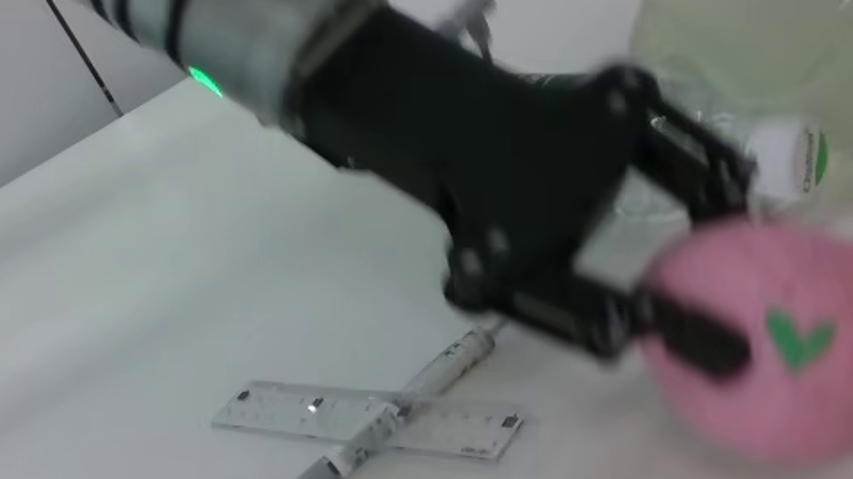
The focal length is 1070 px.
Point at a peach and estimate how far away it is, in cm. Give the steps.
Location: (755, 349)
Edges: (747, 221), (747, 453)
Size in the image = 453 − 221 = 232 px
Actual size ≈ 6.4 cm
Distance from the camera = focal length × actual size ÷ size in the image = 1070 × 6.4 ÷ 232 = 29.5 cm
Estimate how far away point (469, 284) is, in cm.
30.8
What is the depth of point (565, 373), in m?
0.406
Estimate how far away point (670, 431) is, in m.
0.362
